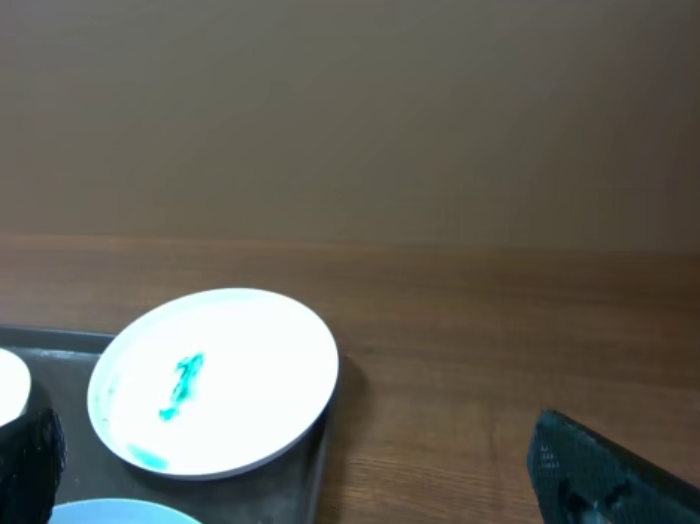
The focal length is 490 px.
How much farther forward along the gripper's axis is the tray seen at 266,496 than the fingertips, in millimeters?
The forward distance from the fingertips along the approach axis to the tray seen at 266,496 is 132 millimeters.
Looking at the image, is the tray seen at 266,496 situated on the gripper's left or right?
The side of the gripper that the tray seen at 266,496 is on is the left.
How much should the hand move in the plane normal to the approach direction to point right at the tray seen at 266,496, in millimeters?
The in-plane displacement from the gripper axis to the tray seen at 266,496 amounts to 19 millimeters to the left and 183 millimeters down.
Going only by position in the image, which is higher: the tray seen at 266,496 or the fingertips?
In the image, the fingertips appear higher than the tray seen at 266,496.
